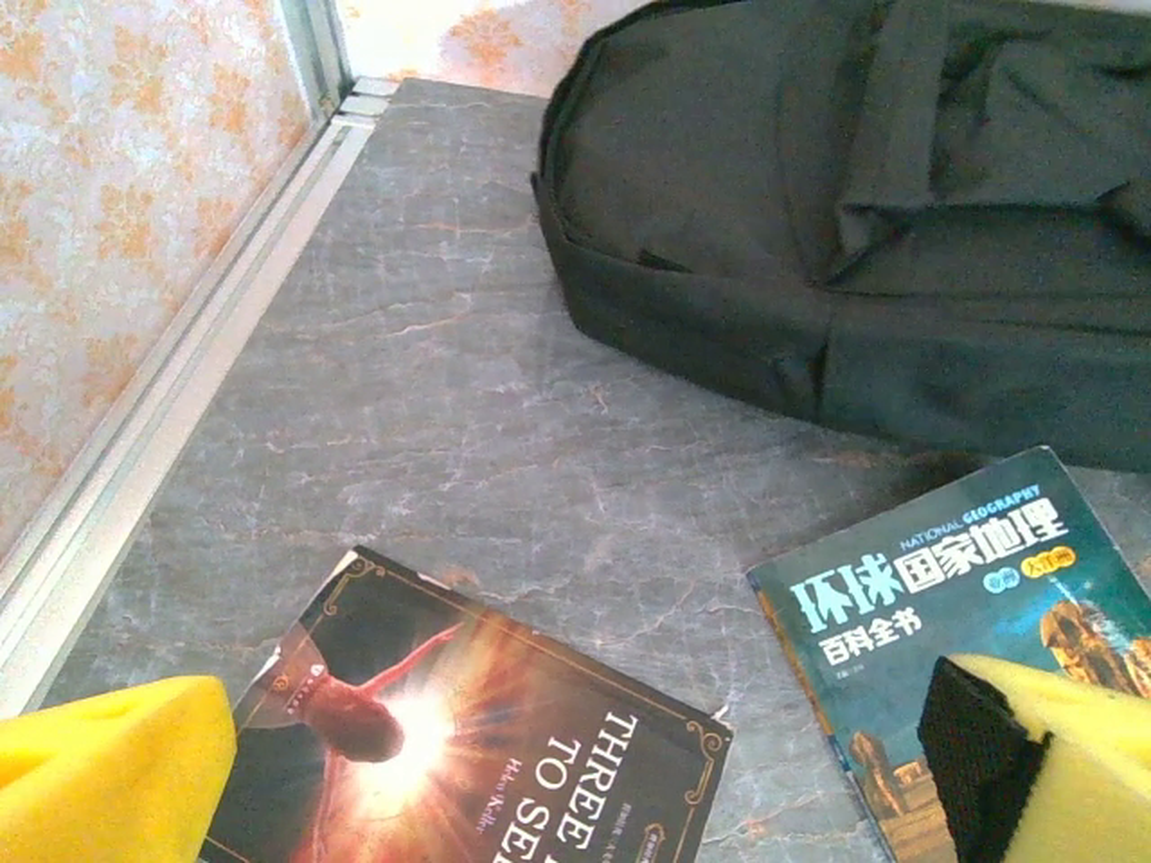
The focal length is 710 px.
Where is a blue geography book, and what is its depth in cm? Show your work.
Location: (997, 565)
Opposite edges: (824, 729), (1132, 575)
Size in the image = √((1132 - 824)² + (729 - 575)²) = 344 px
Real size ≈ 16.3 cm
Distance = focal length · real size / size in the image = 710 · 16.3 / 344 = 33.6 cm
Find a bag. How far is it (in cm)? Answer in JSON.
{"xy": [860, 216], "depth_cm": 36.9}
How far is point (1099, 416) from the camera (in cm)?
32.3
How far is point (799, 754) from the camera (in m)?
0.329
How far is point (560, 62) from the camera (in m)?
0.588
